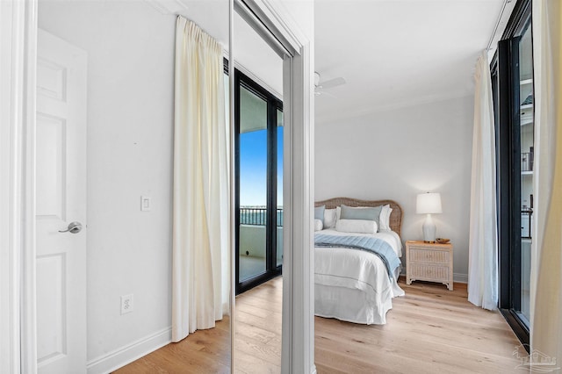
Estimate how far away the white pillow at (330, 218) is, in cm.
469.9
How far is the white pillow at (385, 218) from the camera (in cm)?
427.7
